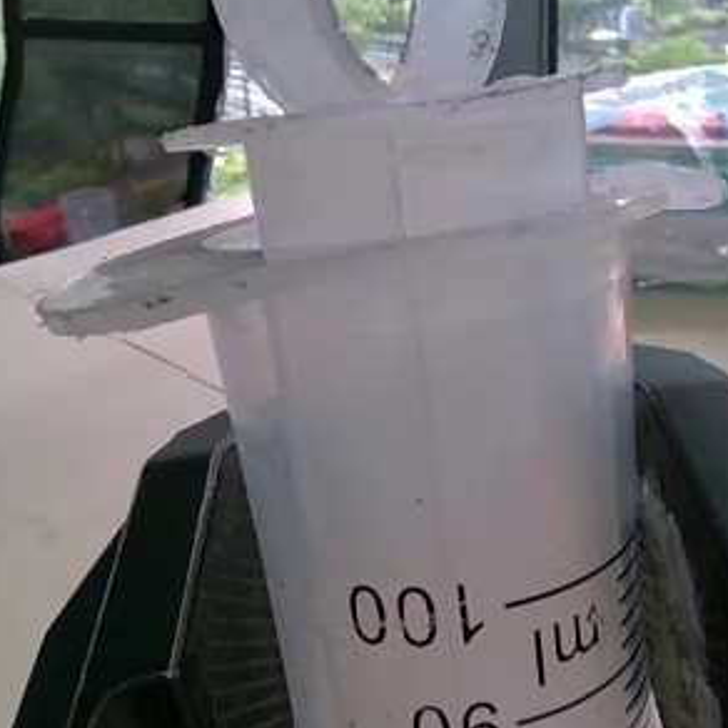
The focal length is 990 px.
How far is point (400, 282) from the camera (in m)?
0.069
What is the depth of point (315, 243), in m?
0.072
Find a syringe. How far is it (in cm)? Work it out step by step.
Pixel: (422, 532)
Edges: (41, 316), (627, 313)
Size in the image = √((627 − 41)² + (316 − 313)²) = 586 px
True size ≈ 4.4 cm
Distance from the camera = focal length × true size ÷ size in the image = 990 × 4.4 ÷ 586 = 7.4 cm
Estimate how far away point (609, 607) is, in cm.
8.1
